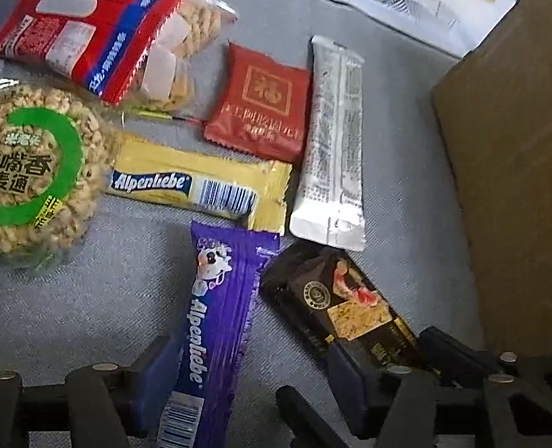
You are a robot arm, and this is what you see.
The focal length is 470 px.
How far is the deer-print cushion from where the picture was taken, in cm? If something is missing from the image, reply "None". None
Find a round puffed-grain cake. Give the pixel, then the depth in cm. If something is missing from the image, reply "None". <20, 177>, 16.0 centimetres
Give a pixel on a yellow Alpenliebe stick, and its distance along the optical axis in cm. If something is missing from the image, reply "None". <199, 186>, 20.6 centimetres
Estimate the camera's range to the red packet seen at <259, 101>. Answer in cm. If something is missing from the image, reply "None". Approximately 25.1 centimetres
